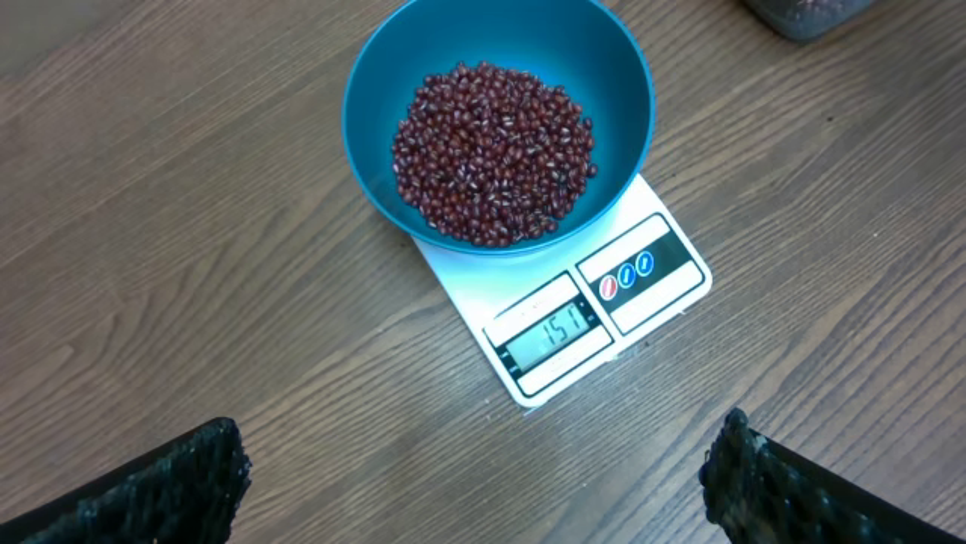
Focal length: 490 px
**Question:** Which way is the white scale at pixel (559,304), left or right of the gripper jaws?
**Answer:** I'm going with right.

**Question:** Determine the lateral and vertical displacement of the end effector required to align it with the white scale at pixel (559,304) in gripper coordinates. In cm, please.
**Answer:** Shift 4.8cm right and 8.6cm down.

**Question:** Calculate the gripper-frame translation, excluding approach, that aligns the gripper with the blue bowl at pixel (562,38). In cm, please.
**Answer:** Translate 4.8cm right and 7.0cm up.

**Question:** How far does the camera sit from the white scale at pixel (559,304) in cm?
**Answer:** Depth: 31.9cm.

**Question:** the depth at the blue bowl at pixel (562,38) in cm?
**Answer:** Maybe 30.5cm.

